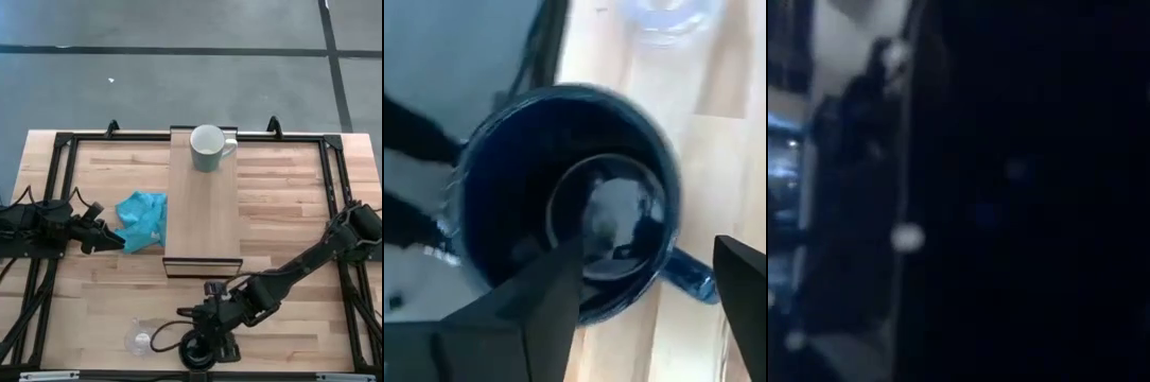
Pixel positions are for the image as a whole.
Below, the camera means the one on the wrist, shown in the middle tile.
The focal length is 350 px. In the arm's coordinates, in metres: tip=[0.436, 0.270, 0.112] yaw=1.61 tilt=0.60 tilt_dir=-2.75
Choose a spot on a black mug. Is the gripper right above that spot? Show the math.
Black mug: at (565, 203)
Going straight down, the gripper lands at: (677, 256)
Error right in the picture ~ -0.065 m
Error up in the picture ~ 0.032 m
Picture right, in the arm's axes = (cos(yaw), sin(yaw)) = (cos(1.61), sin(1.61)) = (-0.039, 0.999)
Picture up, in the arm's axes = (-sin(yaw), cos(yaw)) = (-0.999, -0.039)
Move = error right * picture right + error up * picture up = -0.065 * (-0.039, 0.999) + 0.032 * (-0.999, -0.039) = (-0.029, -0.066) m
Target = tip + move = (0.436, 0.270) + (-0.029, -0.066) = (0.407, 0.204) m
Length of the move = sqrt((-0.029)**2 + (-0.066)**2) = 0.072 m
Lined up (within 0.02 m)? 0.072 >= 0.02, so no
